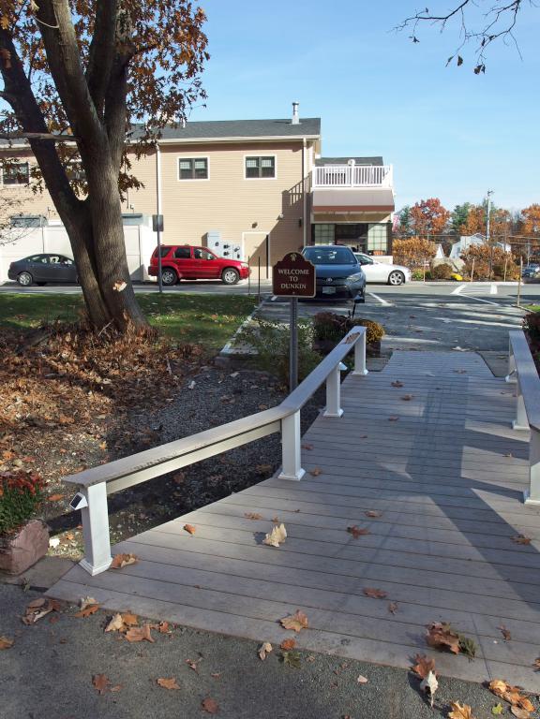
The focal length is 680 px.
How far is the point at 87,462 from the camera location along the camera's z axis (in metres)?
6.58

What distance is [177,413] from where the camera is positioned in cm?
810

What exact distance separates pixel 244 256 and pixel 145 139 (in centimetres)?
2066

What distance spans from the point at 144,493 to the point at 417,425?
2.80m

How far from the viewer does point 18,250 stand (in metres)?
31.8

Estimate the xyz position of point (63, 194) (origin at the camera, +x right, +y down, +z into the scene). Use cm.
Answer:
(-324, -259, 1064)

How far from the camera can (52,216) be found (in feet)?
113

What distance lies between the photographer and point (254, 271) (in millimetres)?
33812

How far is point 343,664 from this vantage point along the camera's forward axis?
3121 millimetres

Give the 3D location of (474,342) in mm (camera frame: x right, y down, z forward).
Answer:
(3728, -316, 12352)

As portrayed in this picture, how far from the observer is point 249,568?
4.00 metres

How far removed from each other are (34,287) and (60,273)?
54.4 inches

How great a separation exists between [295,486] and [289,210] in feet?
94.2

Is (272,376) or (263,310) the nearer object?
(272,376)

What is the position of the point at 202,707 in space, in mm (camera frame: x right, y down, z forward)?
(-288, 1473, 2871)

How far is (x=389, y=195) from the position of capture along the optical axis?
104ft

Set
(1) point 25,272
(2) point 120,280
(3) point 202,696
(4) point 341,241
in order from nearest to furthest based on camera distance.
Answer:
1. (3) point 202,696
2. (2) point 120,280
3. (1) point 25,272
4. (4) point 341,241

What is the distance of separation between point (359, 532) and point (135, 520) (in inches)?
80.3

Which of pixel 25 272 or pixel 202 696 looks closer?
pixel 202 696

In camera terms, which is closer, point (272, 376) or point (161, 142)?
point (272, 376)

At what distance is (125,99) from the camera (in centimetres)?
1084

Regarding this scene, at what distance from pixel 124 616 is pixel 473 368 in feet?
23.9

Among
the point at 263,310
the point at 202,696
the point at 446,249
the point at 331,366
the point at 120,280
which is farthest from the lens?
the point at 446,249
